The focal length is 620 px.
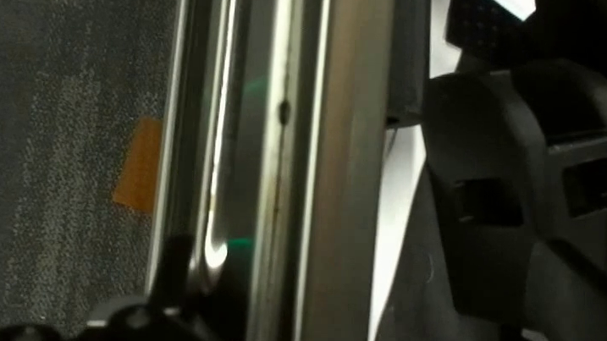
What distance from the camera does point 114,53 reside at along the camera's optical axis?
2.862 feet

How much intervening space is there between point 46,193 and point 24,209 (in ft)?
0.117

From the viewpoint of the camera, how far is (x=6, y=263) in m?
0.801

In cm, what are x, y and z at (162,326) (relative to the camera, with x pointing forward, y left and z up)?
(11.1, 2.6, -2.8)

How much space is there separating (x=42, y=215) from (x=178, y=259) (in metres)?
0.760

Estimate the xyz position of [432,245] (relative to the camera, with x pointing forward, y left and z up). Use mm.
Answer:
(221, -44, -26)

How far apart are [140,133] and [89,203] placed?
12.5 cm

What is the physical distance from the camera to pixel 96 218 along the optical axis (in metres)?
0.856

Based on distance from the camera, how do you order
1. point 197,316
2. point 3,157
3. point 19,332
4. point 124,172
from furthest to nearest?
1. point 124,172
2. point 3,157
3. point 197,316
4. point 19,332

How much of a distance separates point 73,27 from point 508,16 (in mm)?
739

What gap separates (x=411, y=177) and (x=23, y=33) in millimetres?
753

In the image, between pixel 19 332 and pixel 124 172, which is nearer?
pixel 19 332

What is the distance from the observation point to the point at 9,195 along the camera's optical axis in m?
0.804

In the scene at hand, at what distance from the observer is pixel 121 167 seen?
0.874m

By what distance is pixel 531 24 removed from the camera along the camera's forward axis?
0.240 meters

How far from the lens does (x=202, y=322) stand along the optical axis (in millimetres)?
132

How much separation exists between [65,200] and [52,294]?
0.131 metres

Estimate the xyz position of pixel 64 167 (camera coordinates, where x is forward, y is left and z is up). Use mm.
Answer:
(838, 332, 5)

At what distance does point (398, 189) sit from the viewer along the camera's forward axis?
215 mm

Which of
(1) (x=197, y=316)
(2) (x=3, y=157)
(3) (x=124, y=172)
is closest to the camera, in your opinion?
(1) (x=197, y=316)

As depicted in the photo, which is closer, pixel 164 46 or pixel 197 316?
pixel 197 316

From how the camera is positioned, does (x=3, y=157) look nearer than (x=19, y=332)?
No

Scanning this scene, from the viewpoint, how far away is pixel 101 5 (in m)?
0.865
